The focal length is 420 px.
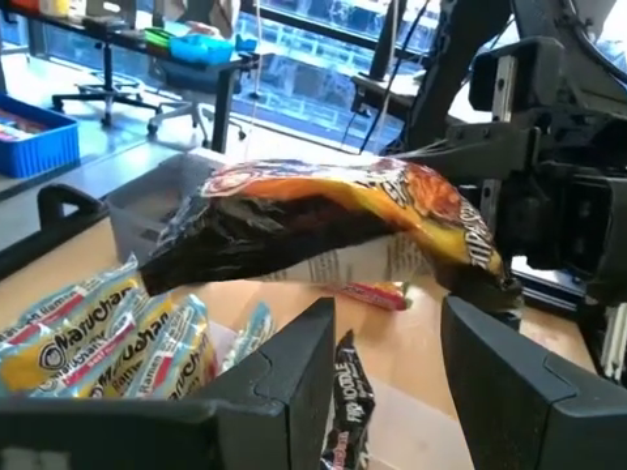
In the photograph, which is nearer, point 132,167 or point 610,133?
point 610,133

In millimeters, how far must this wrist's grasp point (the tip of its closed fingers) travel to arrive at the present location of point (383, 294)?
456

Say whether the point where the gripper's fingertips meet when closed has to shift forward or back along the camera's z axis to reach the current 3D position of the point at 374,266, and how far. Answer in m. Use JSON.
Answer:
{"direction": "forward", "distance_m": 0.033}

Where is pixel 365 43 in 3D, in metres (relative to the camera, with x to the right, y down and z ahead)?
(0.393, -1.438, 3.160)

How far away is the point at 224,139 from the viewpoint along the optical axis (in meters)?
2.38

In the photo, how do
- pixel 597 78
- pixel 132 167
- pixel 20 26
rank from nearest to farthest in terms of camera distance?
pixel 597 78, pixel 132 167, pixel 20 26

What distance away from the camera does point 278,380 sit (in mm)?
64

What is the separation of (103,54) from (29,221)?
5.654 feet

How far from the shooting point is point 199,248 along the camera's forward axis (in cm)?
12.7

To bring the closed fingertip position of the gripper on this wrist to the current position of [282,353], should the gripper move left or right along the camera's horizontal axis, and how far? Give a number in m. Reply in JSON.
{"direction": "left", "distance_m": 0.024}

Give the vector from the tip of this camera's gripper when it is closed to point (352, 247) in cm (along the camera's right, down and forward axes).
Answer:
(-0.7, -1.6, 2.4)

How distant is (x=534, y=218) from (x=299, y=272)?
0.15 m

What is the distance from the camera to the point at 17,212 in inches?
78.45

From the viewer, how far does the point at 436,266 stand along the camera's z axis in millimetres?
130

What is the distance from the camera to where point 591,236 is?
194 mm

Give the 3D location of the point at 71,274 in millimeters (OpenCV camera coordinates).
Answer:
(-277, 46, 505)

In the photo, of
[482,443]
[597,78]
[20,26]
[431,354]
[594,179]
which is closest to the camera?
[482,443]

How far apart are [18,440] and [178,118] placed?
11.998ft

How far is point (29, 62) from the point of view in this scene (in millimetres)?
3668

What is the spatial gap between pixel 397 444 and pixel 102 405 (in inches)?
16.56

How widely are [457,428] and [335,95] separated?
3.24 m

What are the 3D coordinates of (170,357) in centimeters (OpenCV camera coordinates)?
(-10.0, 8.6, 30.5)

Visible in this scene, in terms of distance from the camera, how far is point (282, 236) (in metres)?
0.13

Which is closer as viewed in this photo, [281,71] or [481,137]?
[481,137]

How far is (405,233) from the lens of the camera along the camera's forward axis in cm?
12.7

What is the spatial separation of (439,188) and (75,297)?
11.99 inches
